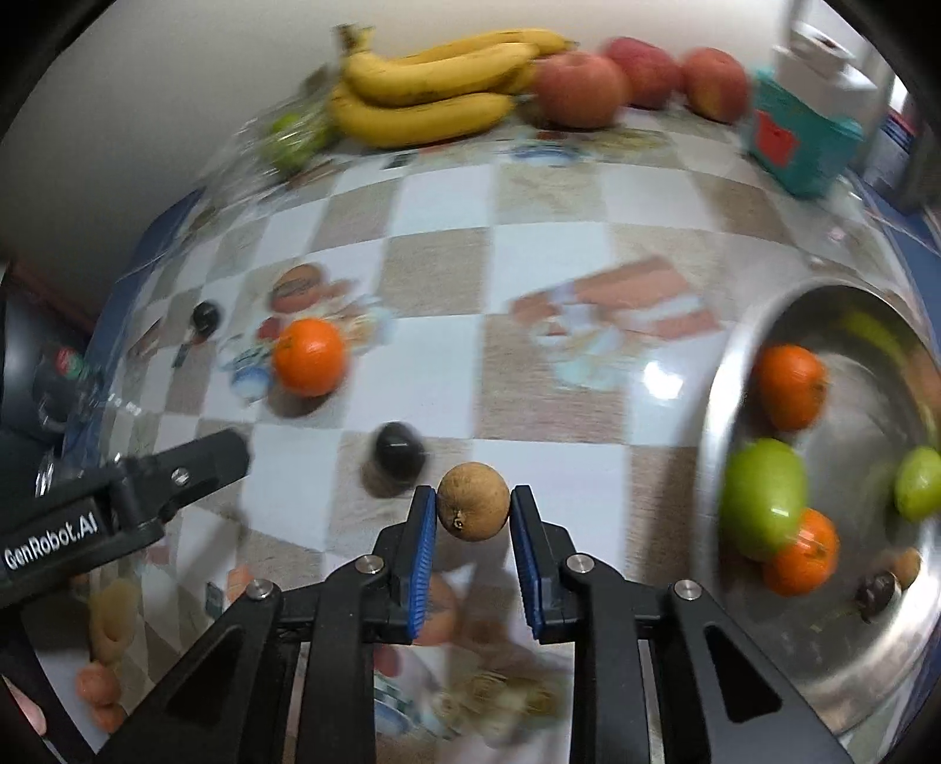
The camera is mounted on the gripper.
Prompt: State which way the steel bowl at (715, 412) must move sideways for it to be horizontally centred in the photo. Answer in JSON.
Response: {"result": "left"}

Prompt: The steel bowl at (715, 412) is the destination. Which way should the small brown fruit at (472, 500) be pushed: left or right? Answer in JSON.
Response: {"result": "right"}

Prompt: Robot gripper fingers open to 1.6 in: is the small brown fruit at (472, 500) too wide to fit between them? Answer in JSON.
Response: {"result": false}

